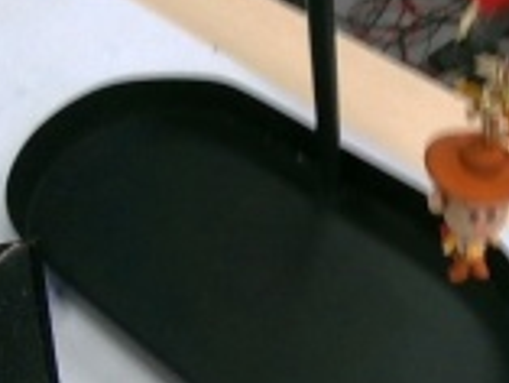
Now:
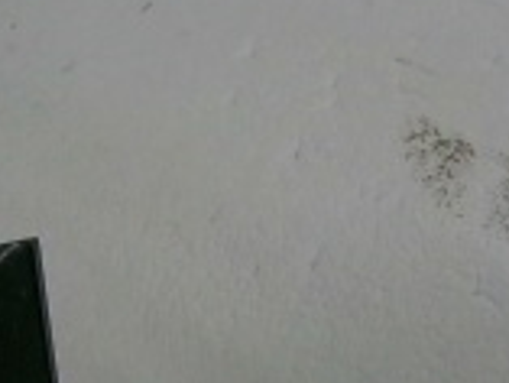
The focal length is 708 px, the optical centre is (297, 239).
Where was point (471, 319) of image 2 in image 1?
out of view
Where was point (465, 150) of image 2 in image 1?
out of view
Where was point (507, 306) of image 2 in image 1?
out of view
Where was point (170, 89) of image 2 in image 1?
out of view
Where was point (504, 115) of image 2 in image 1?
out of view
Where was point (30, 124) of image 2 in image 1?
out of view
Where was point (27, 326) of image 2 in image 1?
on the gripper
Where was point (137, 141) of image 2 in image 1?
out of view
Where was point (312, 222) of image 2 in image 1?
out of view
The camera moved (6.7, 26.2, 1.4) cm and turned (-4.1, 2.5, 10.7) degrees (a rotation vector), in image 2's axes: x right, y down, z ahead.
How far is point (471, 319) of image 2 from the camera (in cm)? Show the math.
Same point in image 1: out of view, so can't triangulate
Depth by eye ≈ 15.5 cm
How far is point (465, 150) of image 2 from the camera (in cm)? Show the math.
Same point in image 1: out of view, so can't triangulate
Depth by eye ≈ 17.9 cm
